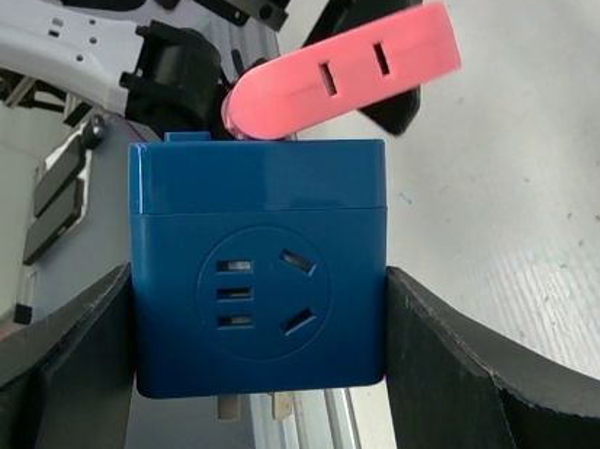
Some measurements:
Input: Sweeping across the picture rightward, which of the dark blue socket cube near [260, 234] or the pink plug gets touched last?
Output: the pink plug
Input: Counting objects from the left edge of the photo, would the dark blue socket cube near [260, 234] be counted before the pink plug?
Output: yes
